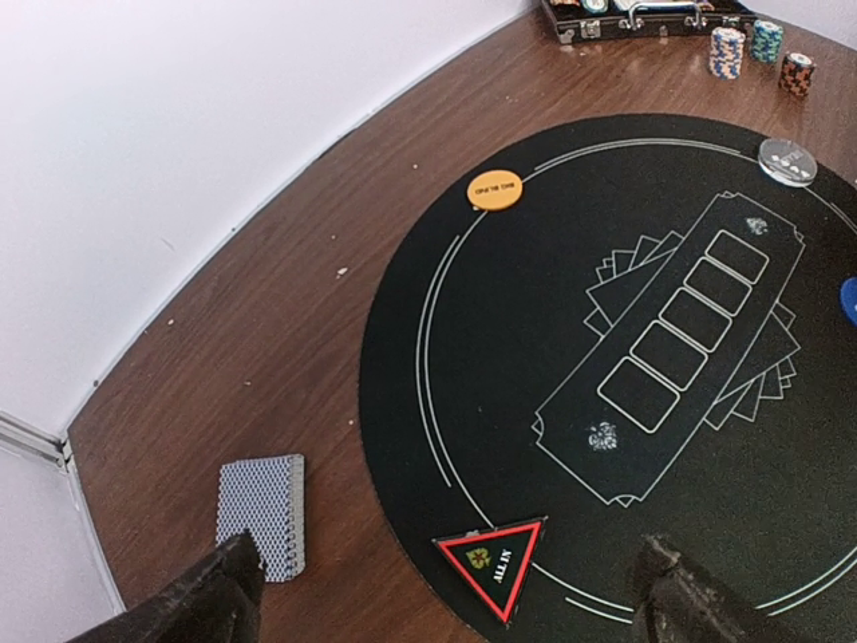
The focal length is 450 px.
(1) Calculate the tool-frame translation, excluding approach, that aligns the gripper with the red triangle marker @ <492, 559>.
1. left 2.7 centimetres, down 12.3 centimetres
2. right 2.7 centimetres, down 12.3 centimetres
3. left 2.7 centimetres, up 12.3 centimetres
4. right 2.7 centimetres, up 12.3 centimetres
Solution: 2.
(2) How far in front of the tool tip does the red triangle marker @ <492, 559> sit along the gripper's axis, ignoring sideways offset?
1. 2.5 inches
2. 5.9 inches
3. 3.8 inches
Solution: 3.
